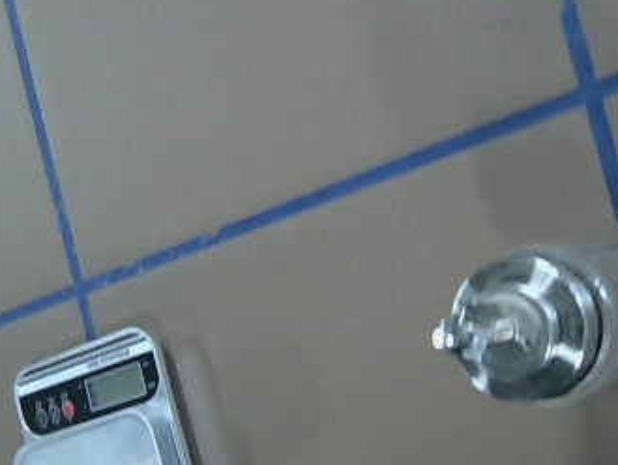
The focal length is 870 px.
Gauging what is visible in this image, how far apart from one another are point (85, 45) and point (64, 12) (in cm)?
3.2

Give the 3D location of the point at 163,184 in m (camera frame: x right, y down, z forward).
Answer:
(-0.098, -0.032, 0.602)

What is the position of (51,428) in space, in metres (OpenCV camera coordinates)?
(-0.181, 0.139, 0.626)

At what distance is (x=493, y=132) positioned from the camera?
1.543 feet

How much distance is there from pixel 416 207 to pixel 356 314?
7.5 centimetres

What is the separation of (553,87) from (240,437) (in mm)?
297

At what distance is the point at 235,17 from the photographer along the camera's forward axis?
567 mm

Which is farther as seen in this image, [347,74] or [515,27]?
[347,74]

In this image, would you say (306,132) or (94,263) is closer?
(306,132)

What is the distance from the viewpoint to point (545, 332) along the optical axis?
28.7 cm

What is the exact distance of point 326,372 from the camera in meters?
0.53

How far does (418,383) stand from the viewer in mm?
496

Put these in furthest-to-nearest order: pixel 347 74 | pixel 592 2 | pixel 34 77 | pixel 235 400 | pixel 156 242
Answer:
pixel 34 77, pixel 156 242, pixel 235 400, pixel 347 74, pixel 592 2

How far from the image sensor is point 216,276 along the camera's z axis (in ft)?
1.90

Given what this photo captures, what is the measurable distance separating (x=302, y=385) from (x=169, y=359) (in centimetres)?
10.9

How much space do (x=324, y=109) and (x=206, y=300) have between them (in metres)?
0.15

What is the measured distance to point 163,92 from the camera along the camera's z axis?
60.1 cm

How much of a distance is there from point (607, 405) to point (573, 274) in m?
0.17

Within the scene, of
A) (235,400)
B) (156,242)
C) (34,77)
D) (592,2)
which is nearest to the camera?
(592,2)

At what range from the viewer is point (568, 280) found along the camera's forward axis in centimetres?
29.2

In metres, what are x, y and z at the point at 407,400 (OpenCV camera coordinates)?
(0.057, 0.098, 0.500)

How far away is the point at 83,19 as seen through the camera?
0.64 meters

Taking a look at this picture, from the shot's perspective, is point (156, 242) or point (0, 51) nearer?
point (156, 242)
